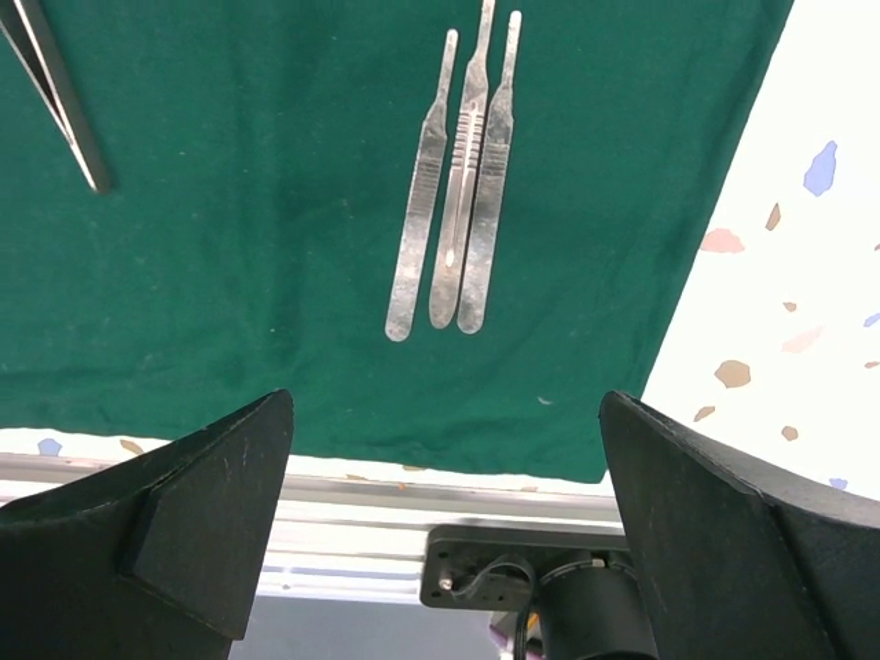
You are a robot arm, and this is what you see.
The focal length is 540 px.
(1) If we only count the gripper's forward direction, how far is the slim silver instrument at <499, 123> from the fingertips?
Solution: Approx. 103 mm.
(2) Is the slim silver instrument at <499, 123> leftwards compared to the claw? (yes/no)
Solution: No.
